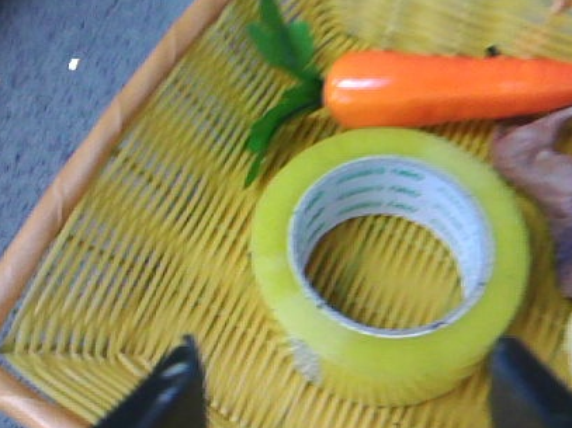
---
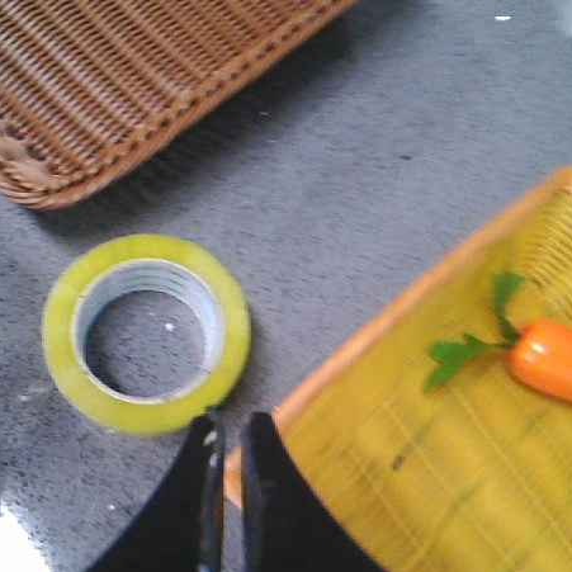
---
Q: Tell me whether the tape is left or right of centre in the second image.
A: Left
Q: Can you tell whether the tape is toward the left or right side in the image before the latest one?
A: Right
